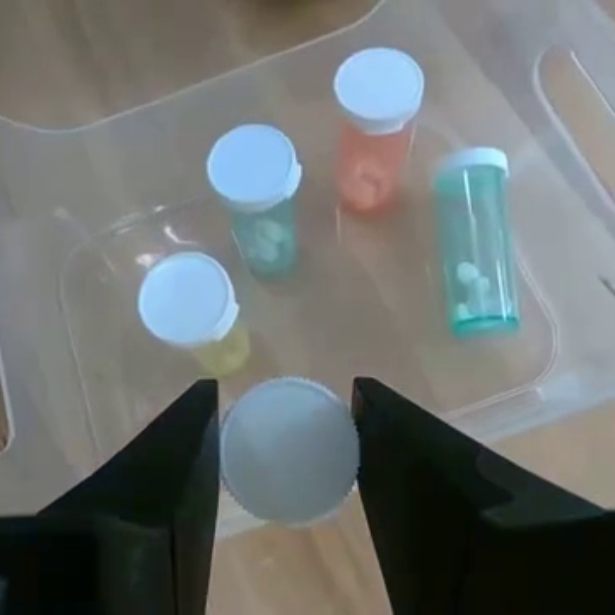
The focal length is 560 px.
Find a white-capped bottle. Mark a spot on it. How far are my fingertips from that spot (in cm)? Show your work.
Where the fingertips would meet: at (294, 400), depth ≈ 10.9 cm
White-capped bottle: at (284, 448), depth ≈ 9.1 cm
Forward = object depth − fingertip depth = 9.1 − 10.9 = -1.8 cm
Right of the fingertips ≈ -0.3 cm
Down from the fingertips ≈ 0.5 cm
Distance = √(forward² + right² + down²) = √((-1.8)² + (-0.3)² + 0.5²) = 1.9 cm
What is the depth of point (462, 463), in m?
0.069
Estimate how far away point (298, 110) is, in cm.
22.9
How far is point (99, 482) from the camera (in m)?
0.066
